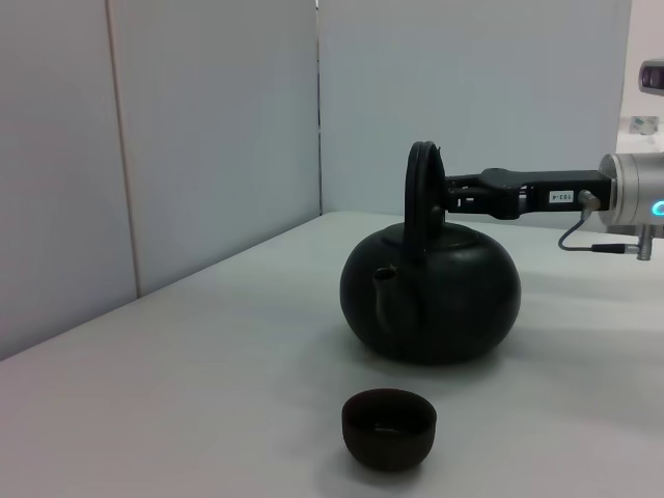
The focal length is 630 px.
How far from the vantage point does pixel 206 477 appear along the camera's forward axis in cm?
34.0

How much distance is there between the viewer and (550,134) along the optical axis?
0.805m

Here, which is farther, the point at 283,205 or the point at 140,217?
the point at 283,205

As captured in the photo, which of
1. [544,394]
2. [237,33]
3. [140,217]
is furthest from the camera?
[237,33]

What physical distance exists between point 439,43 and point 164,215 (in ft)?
1.415

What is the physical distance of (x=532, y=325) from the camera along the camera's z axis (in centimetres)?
52.2

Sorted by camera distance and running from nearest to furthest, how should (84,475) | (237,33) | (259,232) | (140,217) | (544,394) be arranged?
(84,475), (544,394), (140,217), (237,33), (259,232)

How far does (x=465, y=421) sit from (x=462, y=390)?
37mm

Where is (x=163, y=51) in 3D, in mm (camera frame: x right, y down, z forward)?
(-155, -192, 610)

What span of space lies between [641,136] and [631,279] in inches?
66.29

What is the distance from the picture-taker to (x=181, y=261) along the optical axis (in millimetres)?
670

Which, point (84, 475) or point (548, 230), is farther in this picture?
point (548, 230)

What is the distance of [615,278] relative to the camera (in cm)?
62.7

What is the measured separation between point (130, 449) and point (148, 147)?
0.327m

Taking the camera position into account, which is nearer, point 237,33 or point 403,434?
point 403,434

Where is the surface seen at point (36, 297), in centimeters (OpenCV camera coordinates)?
(-23.3, 3.7, 51.6)

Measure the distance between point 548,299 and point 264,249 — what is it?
340mm

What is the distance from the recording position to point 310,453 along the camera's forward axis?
35.8 centimetres

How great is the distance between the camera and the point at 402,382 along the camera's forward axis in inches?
17.10

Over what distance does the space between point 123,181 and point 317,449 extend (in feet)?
1.109

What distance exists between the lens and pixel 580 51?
0.762 metres

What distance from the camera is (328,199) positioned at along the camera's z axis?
958 mm

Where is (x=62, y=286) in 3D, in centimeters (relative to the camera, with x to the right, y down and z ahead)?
(-22.1, 3.0, 53.7)
